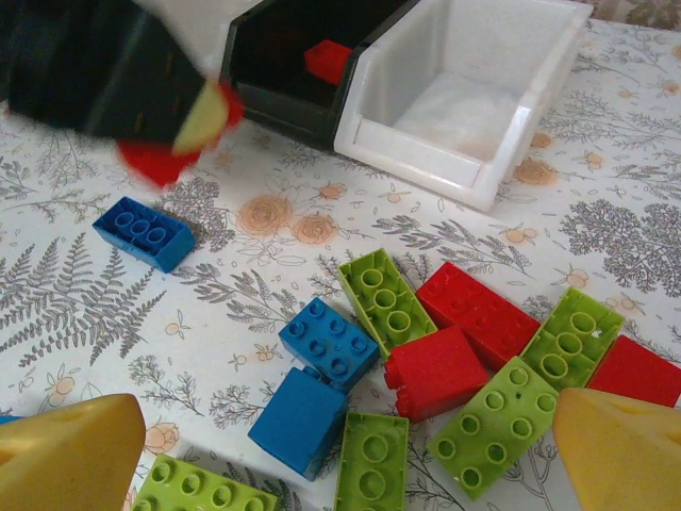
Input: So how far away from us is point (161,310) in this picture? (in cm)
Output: 26.9
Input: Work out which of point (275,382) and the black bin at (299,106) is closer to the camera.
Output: point (275,382)
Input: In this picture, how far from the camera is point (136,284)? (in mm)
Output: 283
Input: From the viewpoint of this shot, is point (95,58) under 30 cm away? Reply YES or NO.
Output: YES.
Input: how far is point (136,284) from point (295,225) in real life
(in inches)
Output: 4.6
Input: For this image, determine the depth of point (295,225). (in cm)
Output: 30.4
